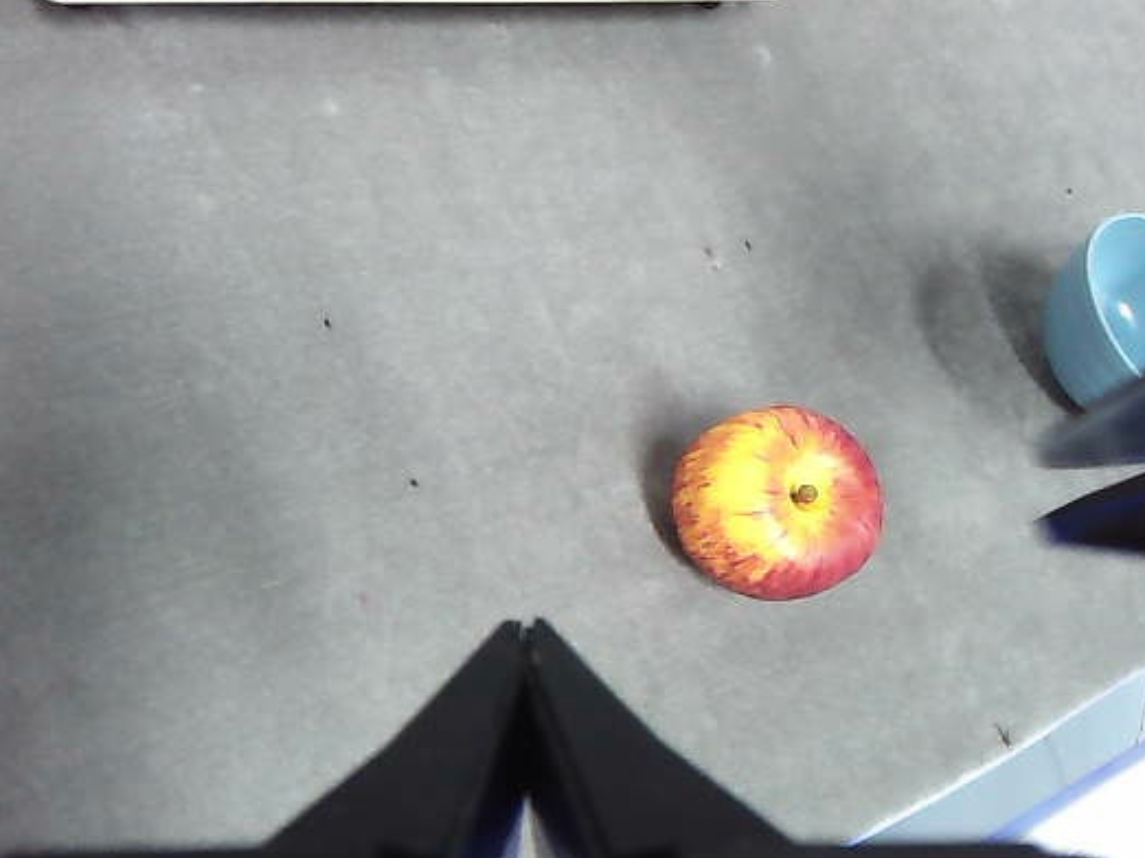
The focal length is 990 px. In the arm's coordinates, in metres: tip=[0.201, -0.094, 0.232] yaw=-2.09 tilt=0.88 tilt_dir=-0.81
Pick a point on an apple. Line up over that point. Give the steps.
Apple: at (777, 492)
Where the gripper would land: (297, 856)
Offset right in the image ~ 0.151 m
Offset up in the image ~ 0.119 m
Image right, in the arm's axes = (cos(yaw), sin(yaw)) = (cos(-2.09), sin(-2.09)) = (-0.496, -0.868)
Image up, in the arm's axes = (-sin(yaw), cos(yaw)) = (0.868, -0.496)
Move = offset right * image right + offset up * image up = 0.151 * (-0.496, -0.868) + 0.119 * (0.868, -0.496) = (0.028, -0.190) m
New position = tip + move = (0.201, -0.094) + (0.028, -0.190) = (0.229, -0.284) m
Length of the move = sqrt(0.028**2 + (-0.190)**2) = 0.192 m
Already lined up (within 0.02 m)? 0.192 >= 0.02, so no
